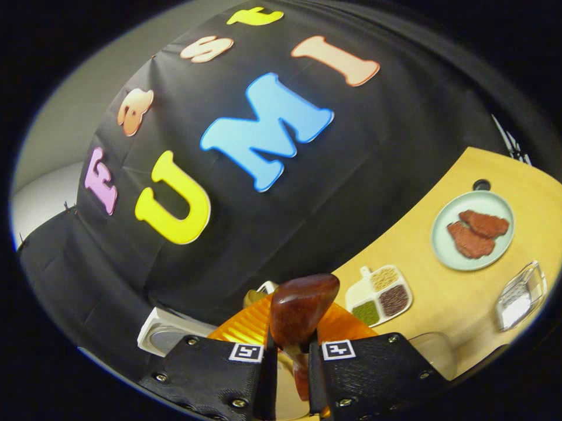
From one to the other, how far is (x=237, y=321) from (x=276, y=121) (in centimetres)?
55.4

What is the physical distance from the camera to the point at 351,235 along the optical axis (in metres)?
0.594

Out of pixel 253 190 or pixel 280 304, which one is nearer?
pixel 280 304

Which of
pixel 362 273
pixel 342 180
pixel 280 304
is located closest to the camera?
pixel 280 304

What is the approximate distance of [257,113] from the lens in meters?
0.495

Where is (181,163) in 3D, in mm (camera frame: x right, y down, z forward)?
(-340, -183, 562)

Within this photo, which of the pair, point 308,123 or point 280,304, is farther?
point 308,123

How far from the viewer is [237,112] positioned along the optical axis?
498 millimetres

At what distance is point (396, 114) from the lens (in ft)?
1.397

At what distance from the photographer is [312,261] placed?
0.643 metres

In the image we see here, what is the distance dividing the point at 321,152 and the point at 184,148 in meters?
0.447

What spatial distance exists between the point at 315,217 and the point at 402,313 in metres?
0.408

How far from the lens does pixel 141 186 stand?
597mm

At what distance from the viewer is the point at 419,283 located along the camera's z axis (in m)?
0.285

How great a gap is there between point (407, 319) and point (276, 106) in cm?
69.1

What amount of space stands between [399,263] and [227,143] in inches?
24.10

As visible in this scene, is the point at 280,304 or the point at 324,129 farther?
the point at 324,129

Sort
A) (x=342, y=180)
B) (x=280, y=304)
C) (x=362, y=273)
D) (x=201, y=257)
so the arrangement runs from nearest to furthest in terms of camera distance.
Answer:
(x=280, y=304) → (x=362, y=273) → (x=342, y=180) → (x=201, y=257)

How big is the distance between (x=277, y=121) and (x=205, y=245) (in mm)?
542

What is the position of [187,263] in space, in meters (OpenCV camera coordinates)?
(-0.392, 0.245, 0.684)

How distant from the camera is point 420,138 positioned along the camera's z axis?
1.431 ft

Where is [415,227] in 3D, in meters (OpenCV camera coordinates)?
(0.352, 0.050, 0.400)

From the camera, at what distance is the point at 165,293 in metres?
0.722
